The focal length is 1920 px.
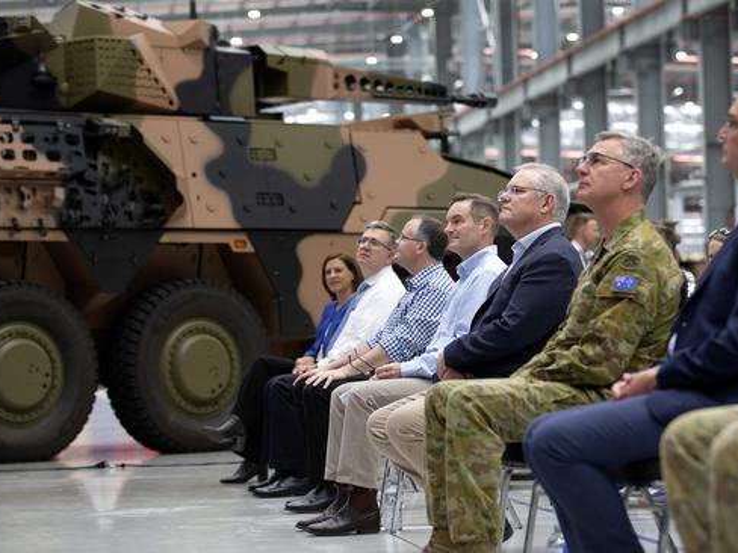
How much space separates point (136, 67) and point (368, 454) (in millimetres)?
5805

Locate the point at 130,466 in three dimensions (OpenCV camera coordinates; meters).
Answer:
(-1.45, 1.16, 11.74)

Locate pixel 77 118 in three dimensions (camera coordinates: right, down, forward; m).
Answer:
(-1.86, -1.01, 12.29)

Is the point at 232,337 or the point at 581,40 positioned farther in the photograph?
the point at 581,40

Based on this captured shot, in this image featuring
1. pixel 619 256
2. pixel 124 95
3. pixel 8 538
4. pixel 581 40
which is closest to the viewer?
pixel 619 256

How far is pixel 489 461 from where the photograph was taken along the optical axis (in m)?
5.76

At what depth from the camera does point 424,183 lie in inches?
544

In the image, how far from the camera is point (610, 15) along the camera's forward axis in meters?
22.5

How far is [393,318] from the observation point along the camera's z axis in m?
8.12

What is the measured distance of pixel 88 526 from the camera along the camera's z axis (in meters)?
8.42

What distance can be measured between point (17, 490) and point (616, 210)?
210 inches

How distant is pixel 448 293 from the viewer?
25.7ft

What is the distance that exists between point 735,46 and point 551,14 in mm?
6401

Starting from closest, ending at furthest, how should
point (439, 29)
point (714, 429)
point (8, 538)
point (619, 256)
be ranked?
point (714, 429), point (619, 256), point (8, 538), point (439, 29)

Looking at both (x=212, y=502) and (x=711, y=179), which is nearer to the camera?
(x=212, y=502)

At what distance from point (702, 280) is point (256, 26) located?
23.9 m

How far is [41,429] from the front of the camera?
11.9 metres

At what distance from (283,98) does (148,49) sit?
135 cm

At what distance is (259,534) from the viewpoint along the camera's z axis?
7.96m

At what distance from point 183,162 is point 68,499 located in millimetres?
3545

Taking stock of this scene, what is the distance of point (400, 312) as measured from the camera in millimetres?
8069

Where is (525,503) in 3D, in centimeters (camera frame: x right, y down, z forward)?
(71, 103, 867)
